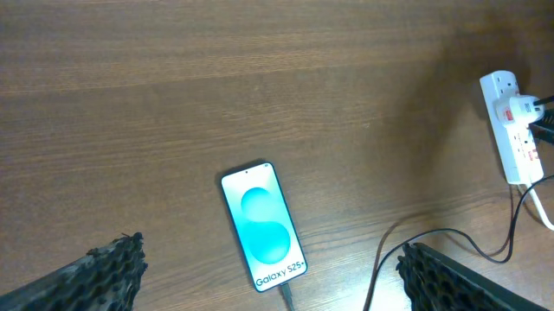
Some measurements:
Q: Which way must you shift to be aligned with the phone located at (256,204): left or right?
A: left
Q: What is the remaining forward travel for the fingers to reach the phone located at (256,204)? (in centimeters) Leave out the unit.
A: 23.6
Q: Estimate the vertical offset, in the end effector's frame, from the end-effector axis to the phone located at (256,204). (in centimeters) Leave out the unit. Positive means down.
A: 14.9
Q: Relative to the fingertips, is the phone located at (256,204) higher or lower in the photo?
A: higher
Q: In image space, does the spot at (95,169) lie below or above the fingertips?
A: above
